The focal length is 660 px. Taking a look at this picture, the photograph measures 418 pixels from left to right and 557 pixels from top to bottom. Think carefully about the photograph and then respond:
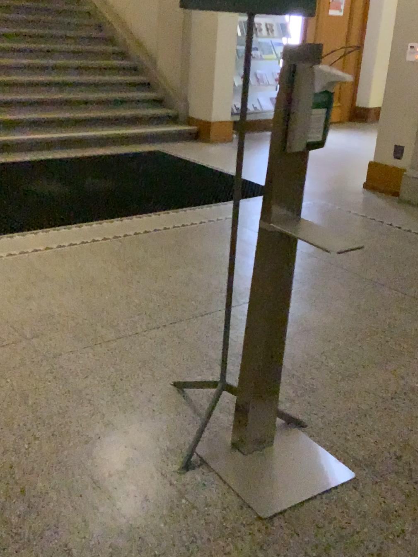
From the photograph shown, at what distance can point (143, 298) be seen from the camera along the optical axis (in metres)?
3.42

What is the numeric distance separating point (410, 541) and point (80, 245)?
272 cm

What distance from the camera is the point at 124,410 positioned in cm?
246

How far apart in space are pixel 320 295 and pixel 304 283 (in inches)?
6.8

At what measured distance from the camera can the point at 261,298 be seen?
208cm

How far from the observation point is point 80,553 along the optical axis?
1.82 meters

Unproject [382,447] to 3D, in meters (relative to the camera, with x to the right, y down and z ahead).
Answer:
(0.61, 0.59, 2.35)

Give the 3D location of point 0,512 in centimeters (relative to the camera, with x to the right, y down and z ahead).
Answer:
(-61, 68, 194)

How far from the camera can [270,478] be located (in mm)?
2150

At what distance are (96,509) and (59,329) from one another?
120 cm

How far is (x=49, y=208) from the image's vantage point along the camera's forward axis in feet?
15.5

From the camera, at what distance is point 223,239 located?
4.35 metres

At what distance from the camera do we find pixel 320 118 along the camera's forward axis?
1.81m

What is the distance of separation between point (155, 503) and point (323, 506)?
511 mm

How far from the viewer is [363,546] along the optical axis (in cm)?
191

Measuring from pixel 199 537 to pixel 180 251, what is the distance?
2385 mm

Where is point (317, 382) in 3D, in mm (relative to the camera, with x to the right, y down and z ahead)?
(444, 426, 2738)

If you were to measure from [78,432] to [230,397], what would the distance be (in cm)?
61
